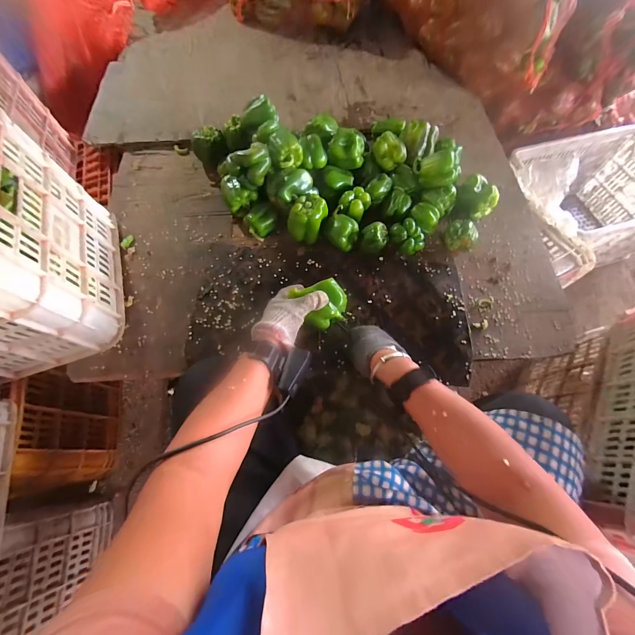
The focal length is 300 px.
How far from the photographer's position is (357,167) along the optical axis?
26.71 inches

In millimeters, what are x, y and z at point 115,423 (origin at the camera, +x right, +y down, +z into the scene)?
(-540, 285, 807)

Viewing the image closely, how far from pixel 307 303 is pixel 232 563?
0.339 metres

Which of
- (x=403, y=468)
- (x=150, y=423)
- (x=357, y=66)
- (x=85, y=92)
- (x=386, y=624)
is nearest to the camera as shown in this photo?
(x=386, y=624)

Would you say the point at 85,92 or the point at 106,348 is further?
the point at 85,92

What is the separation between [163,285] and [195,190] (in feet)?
0.850

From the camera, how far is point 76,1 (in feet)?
3.060

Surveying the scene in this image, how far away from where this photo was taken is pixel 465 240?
0.627 m

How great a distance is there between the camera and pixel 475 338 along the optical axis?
23.51 inches

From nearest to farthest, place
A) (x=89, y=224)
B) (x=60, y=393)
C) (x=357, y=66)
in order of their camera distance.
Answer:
(x=89, y=224) < (x=60, y=393) < (x=357, y=66)

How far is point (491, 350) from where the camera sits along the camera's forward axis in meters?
0.598

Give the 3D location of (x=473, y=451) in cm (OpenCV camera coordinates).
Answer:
(17.2, 14.7, 33.2)

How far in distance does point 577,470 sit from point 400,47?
1.215 m

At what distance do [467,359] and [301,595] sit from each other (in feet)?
1.644

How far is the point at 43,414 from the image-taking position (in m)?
0.624

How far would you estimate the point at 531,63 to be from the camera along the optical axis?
0.783m

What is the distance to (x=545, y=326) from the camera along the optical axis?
2.010 feet

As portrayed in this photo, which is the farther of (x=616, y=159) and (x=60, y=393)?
(x=616, y=159)

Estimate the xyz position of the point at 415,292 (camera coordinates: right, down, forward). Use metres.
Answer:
(0.201, -0.052, 0.619)

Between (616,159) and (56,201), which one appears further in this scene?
(616,159)

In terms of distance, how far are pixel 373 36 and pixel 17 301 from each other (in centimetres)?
123.2

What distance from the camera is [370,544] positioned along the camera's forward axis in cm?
19.2

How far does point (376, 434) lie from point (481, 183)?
593 mm
